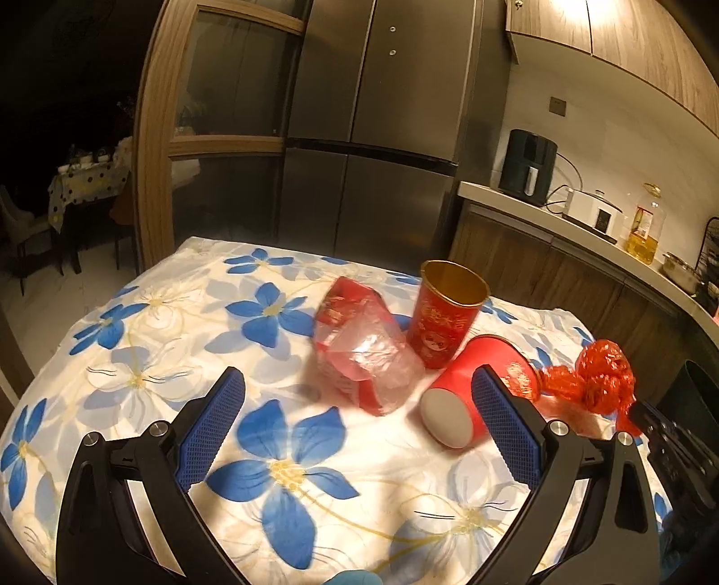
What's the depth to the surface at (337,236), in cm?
It's about 100.6 cm away.
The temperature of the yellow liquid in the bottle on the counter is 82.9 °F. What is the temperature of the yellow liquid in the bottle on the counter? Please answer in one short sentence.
The temperature of the yellow liquid is 82.9 °F.
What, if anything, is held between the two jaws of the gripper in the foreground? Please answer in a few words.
Nothing; the jaws are empty.
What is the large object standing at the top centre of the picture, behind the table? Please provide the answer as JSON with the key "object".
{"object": "refrigerator"}
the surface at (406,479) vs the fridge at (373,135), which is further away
That's the fridge at (373,135).
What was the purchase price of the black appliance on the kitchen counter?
Cannot be determined from the photo.
